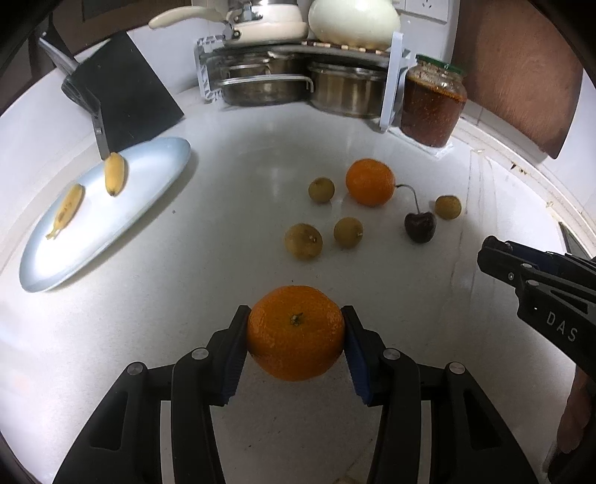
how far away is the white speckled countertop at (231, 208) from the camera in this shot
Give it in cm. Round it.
About 20 cm
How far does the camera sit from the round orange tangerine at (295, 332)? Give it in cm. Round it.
About 9 cm
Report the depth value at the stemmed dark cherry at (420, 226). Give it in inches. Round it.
About 7 in
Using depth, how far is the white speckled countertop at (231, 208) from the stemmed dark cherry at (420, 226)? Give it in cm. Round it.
About 17 cm
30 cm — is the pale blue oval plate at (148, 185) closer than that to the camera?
Yes
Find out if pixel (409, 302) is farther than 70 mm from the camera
Yes
